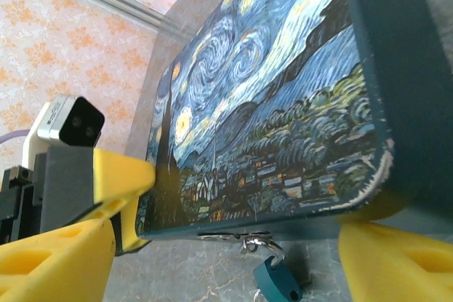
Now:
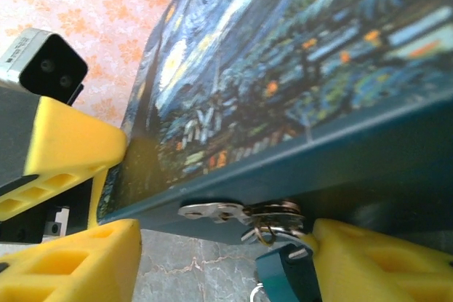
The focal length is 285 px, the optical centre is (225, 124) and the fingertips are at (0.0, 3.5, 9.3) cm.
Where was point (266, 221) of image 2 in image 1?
[251, 237]
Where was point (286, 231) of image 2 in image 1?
[265, 243]
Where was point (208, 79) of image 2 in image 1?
[209, 156]
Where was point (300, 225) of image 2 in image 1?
[271, 239]
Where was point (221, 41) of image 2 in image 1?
[216, 130]
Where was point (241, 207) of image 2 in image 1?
[232, 235]
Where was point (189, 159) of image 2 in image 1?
[201, 209]
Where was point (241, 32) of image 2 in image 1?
[227, 131]
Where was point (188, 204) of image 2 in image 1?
[202, 234]
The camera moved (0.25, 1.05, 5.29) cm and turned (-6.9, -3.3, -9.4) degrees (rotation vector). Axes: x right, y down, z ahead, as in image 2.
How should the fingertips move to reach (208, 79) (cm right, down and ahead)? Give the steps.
In image 1: (209, 156)
Lens distortion: small
With the camera's turn undone = (209, 156) rotated by (6.9, 3.3, 9.4) degrees = (223, 120)
Disparity in y = 120 - 79 = 41 px
Pixels from centre = 120 - 124 = -4 px
Depth = (focal length · move down - pixels from centre · move ahead) / disparity = (285 · 1.05 - (-4) · 5.29) / 41 = (299.25 - (-21.16)) / 41 = 320.41 / 41 = 7.8 cm
Right of the camera = (x - centre x) · depth / focal length = (208 - 225) · 7.8 / 285 = -0.5 cm
Down from the camera = (y - centre y) · depth / focal length = (79 - 124) · 7.8 / 285 = -1.2 cm
Offset = (right, down, depth) - fingertips = (-0.5, -1.2, 7.8) - (0.0, 3.5, 9.3) = (-0.5, -4.7, -1.5) cm
Between the fingers? no
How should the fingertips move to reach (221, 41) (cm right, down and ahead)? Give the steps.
In image 1: (216, 130)
Lens distortion: small
With the camera's turn undone = (216, 130) rotated by (6.9, 3.3, 9.4) degrees = (234, 96)
Disparity in y = 96 - 41 = 55 px
Pixels from centre = 96 - 124 = -28 px
Depth = (focal length · move down - pixels from centre · move ahead) / disparity = (285 · 1.05 - (-28) · 5.29) / 55 = (299.25 - (-148.12)) / 55 = 447.37 / 55 = 8.1 cm
Right of the camera = (x - centre x) · depth / focal length = (221 - 225) · 8.1 / 285 = -0.1 cm
Down from the camera = (y - centre y) · depth / focal length = (41 - 124) · 8.1 / 285 = -2.4 cm
Offset = (right, down, depth) - fingertips = (-0.1, -2.4, 8.1) - (0.0, 3.5, 9.3) = (-0.1, -5.9, -1.2) cm
Between the fingers? no
